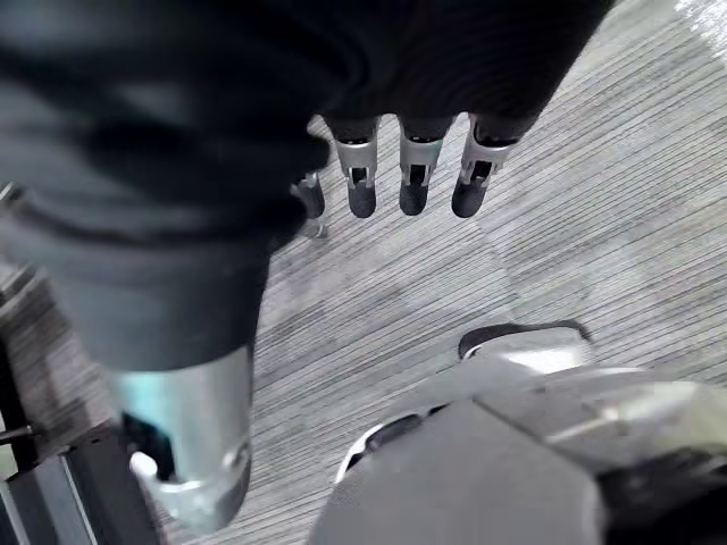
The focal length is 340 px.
[request] How far is it from the spot at (293, 502) over to the spot at (482, 336) in centimeters?
[reply] 48.5 cm.
[request] I want to know how far the spot at (654, 489) is from the camera. (in centimeters)
[reply] 8.6 cm.
[request] Is the spot at (602, 109) further back in the scene than the spot at (525, 471)?
[reply] Yes.
[request] Are the camera and the spot at (277, 369) separated by more than 100 cm?
[reply] No.
